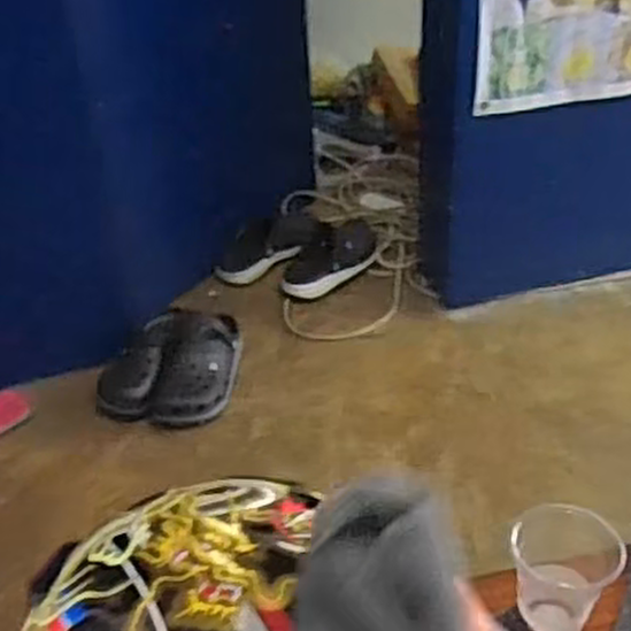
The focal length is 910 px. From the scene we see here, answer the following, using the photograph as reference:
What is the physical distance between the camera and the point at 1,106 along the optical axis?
1.649 metres

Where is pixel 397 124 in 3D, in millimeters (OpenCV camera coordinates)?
(202, -454, 2290)

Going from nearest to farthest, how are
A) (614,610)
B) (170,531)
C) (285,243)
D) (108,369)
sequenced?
1. (170,531)
2. (614,610)
3. (108,369)
4. (285,243)

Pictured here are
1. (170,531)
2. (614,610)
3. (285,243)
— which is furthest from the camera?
(285,243)

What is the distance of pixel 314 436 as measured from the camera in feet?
5.011

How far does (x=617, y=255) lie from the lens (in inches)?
73.93

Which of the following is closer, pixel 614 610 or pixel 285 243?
pixel 614 610

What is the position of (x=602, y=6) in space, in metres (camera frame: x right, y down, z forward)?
(0.484, -0.511, 1.582)

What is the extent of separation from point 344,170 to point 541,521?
1555mm

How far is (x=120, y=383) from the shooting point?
1.614m

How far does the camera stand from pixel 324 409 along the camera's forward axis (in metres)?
1.558

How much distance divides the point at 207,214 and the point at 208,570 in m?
1.482

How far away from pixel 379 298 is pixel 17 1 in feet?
2.621

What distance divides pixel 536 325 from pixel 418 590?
4.794ft

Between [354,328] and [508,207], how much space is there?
1.195 ft

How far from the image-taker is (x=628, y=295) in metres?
1.835

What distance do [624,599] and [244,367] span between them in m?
1.053

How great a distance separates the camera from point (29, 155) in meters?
1.699

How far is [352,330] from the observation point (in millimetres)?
1720

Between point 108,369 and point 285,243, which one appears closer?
point 108,369

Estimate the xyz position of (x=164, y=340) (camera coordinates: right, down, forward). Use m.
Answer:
(-0.259, 0.048, 1.621)

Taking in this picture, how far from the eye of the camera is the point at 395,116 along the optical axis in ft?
7.557
